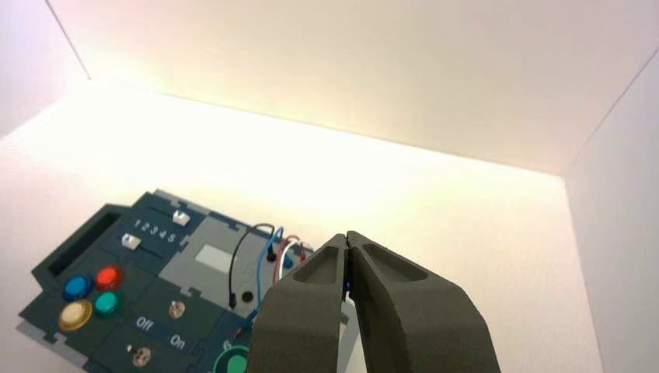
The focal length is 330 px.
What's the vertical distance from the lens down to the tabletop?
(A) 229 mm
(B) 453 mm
(B)
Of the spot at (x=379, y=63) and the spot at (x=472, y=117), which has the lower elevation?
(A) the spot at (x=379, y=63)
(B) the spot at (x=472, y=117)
(B)
